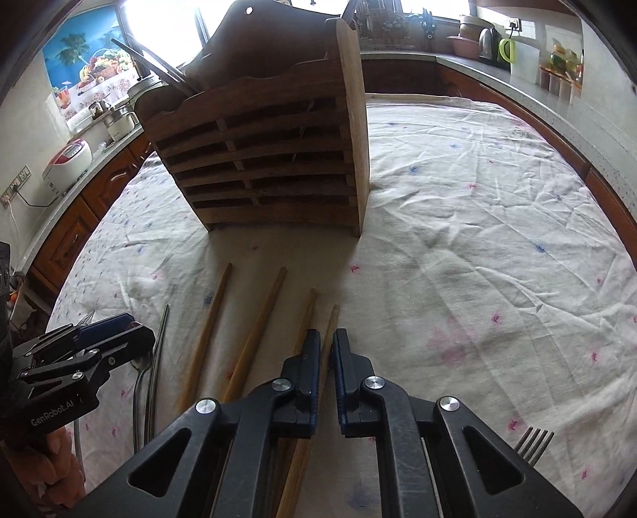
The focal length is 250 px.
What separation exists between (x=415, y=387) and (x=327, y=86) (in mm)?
150

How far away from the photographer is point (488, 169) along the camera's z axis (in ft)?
0.635

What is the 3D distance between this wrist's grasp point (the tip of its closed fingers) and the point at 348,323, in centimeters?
1.6

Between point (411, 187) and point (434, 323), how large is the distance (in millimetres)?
122

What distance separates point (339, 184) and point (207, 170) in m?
0.094

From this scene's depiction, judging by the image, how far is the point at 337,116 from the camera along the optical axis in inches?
4.02

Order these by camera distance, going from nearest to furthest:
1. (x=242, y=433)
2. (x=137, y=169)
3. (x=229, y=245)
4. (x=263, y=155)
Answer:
1. (x=242, y=433)
2. (x=263, y=155)
3. (x=229, y=245)
4. (x=137, y=169)

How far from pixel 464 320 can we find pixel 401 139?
22.4 cm

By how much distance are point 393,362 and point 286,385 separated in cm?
6.4

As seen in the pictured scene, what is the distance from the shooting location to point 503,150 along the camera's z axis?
214 mm

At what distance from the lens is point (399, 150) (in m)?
0.231

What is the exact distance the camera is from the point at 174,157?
0.463 feet

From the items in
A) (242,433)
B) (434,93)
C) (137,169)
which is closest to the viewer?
(242,433)

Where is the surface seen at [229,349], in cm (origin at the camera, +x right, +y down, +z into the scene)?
(-5.6, 4.5, 13.4)

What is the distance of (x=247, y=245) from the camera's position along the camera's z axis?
0.182 metres

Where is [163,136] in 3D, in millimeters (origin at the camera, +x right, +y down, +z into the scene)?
(-112, -95, 125)

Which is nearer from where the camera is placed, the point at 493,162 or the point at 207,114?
the point at 207,114

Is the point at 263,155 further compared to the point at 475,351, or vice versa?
the point at 263,155

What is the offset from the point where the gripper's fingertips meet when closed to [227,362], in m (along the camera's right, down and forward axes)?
(-0.058, 0.015, 0.000)

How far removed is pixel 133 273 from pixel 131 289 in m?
0.022

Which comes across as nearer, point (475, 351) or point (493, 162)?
point (475, 351)

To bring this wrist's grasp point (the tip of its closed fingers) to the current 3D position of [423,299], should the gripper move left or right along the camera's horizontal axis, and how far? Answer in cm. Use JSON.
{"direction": "right", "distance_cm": 5.6}

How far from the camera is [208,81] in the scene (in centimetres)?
9.1

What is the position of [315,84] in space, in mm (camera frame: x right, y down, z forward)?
(-4, -88, 89)

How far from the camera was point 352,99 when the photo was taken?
10.3 centimetres

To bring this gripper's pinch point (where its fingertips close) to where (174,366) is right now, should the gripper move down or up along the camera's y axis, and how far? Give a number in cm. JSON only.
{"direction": "down", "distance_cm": 2.5}

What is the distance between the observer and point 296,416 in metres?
0.066
